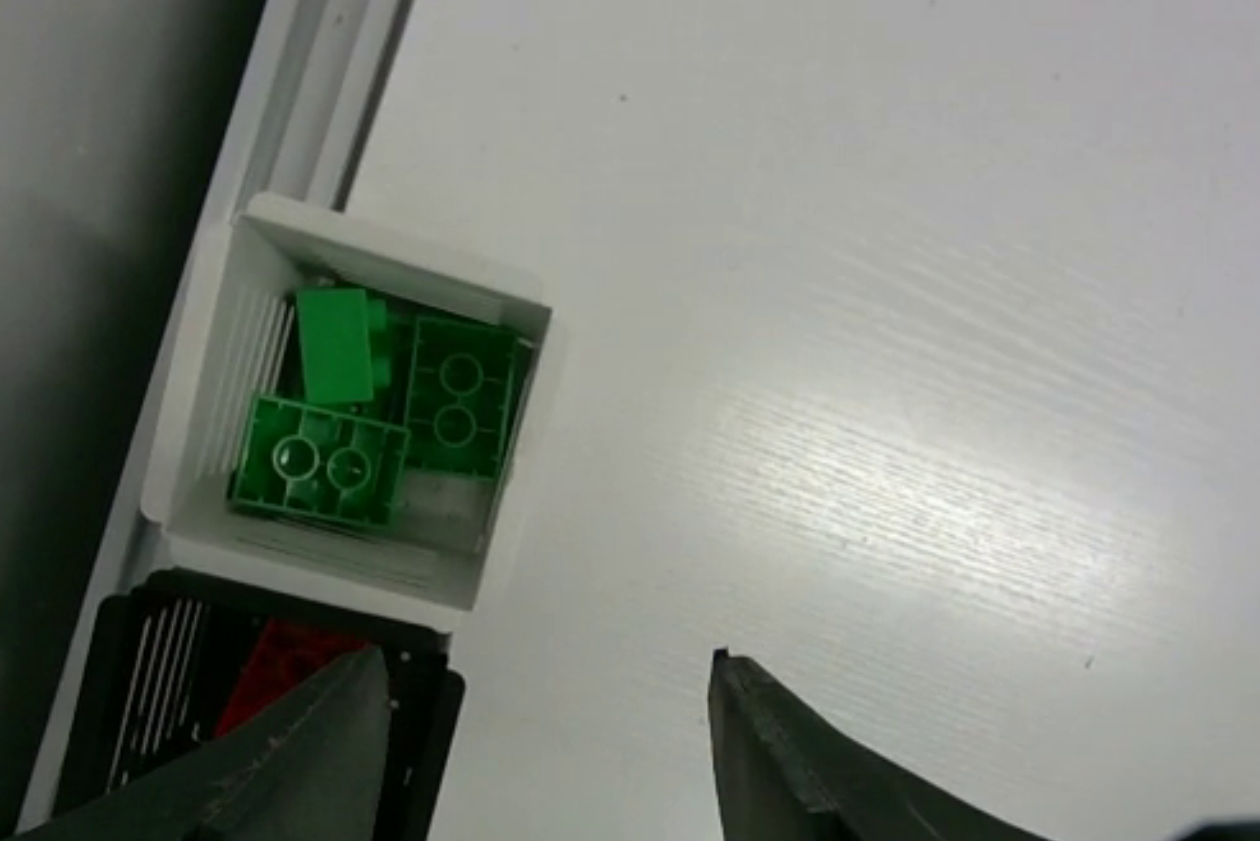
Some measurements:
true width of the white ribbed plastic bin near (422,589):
8.2 centimetres
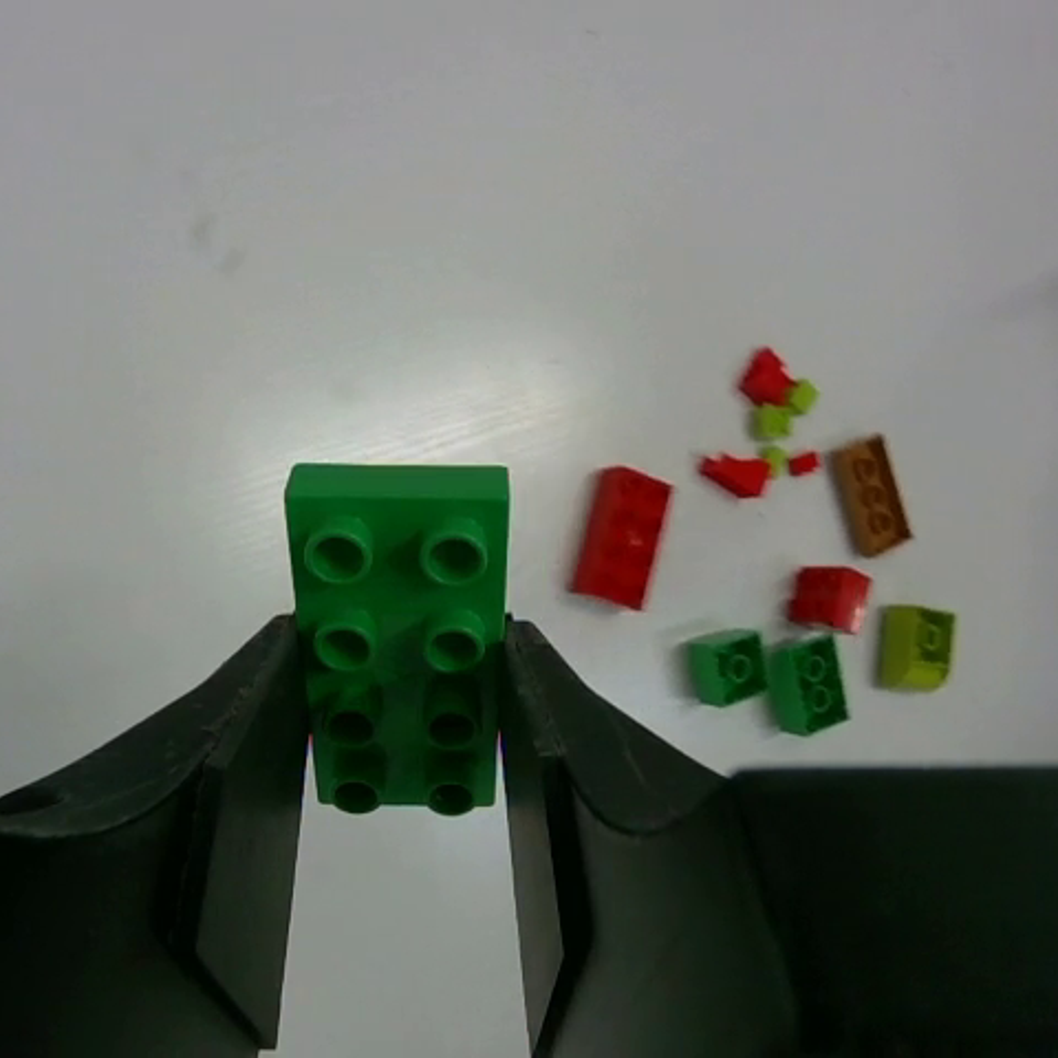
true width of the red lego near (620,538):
3.5 centimetres
